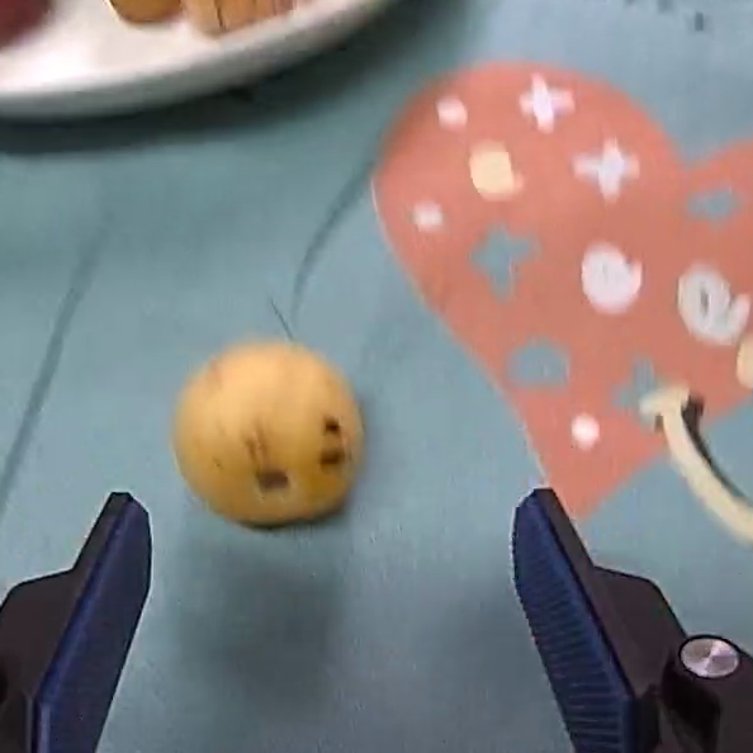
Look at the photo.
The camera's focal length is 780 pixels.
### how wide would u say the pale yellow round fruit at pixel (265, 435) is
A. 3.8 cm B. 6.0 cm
A

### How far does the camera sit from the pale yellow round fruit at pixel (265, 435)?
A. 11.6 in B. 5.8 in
B

